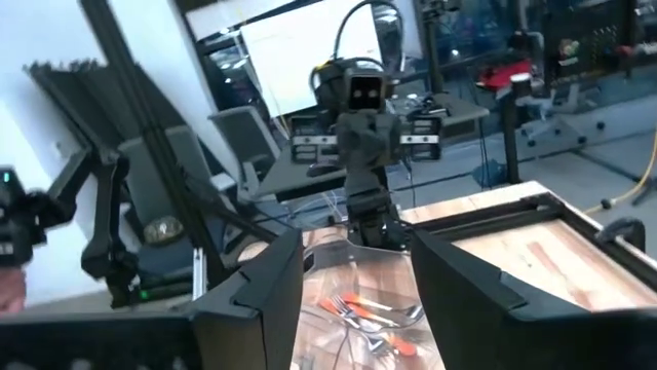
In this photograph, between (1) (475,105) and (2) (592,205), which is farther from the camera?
(2) (592,205)

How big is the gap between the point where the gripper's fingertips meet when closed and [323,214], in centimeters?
282.7

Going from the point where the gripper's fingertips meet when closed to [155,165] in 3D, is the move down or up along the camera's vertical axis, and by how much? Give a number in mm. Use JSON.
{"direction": "up", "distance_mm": 54}

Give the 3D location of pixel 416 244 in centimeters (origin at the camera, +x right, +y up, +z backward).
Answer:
(2.5, -1.8, -10.3)

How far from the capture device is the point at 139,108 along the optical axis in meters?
0.61

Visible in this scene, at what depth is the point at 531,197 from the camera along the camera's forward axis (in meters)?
0.71

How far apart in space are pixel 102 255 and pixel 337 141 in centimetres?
63.5

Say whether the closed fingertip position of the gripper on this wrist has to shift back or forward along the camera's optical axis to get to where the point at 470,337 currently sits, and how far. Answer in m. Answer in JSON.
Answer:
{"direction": "back", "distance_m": 0.037}

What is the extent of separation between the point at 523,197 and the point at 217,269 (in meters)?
0.69

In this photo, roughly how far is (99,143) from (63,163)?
1.090 ft

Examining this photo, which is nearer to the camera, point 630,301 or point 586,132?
point 630,301

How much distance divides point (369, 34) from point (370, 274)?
2.92 metres

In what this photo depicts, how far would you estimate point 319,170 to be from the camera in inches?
43.89

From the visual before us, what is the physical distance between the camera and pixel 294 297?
0.08 meters

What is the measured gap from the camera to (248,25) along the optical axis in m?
3.04

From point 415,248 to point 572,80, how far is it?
238.3cm

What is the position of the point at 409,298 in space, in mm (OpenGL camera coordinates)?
(125, -192, -558)

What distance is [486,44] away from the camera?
3.32 m

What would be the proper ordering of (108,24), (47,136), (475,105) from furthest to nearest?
1. (47,136)
2. (475,105)
3. (108,24)

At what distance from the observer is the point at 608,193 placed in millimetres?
2159

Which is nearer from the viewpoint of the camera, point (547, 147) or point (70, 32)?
point (70, 32)

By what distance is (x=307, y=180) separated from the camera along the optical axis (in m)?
1.10

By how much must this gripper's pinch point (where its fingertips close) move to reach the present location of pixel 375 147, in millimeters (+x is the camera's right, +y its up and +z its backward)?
(31, 57, -236)

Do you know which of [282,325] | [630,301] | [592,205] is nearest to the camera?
[282,325]

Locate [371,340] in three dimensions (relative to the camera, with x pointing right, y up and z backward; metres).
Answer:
(0.054, -0.232, -0.493)

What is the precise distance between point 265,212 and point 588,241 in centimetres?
254.6

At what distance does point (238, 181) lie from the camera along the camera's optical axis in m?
2.41
